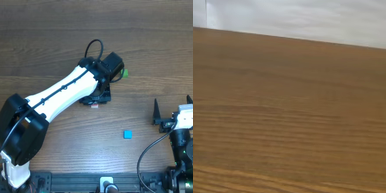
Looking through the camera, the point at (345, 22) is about 60 centimeters away.
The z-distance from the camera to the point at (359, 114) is 43 centimeters.
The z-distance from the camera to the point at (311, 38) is 63 centimeters.
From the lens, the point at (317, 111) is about 42 centimeters away.
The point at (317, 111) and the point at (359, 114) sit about 6 centimeters from each other.
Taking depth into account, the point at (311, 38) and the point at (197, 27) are 26 centimeters apart.
